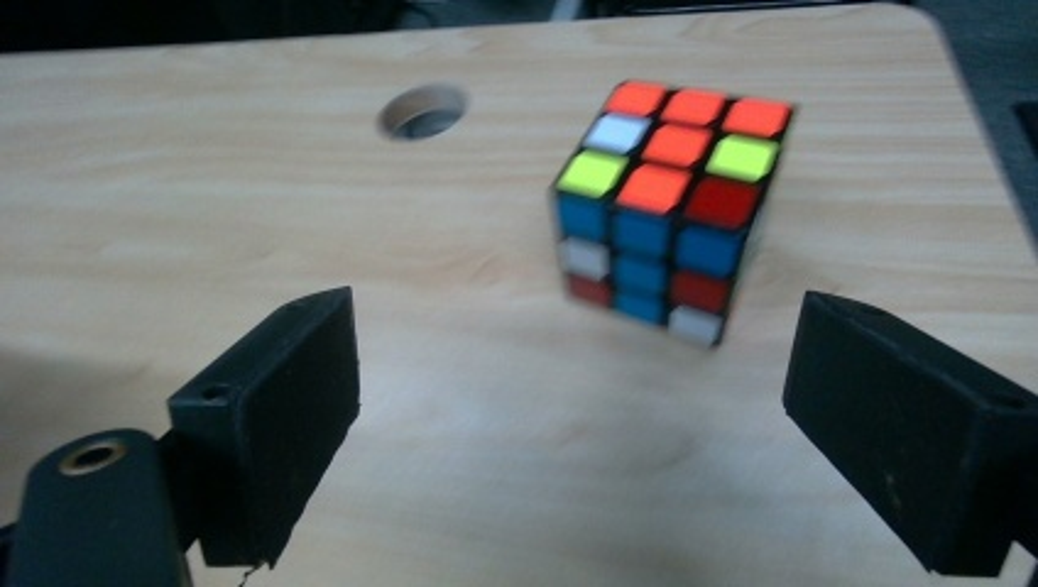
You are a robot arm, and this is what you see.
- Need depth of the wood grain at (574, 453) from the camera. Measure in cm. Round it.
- About 16 centimeters
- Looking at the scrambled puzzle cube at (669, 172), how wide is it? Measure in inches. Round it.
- About 2 inches
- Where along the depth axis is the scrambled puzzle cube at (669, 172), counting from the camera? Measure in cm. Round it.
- About 15 centimeters
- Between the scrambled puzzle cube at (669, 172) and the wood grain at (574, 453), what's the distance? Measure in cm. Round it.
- About 9 centimeters
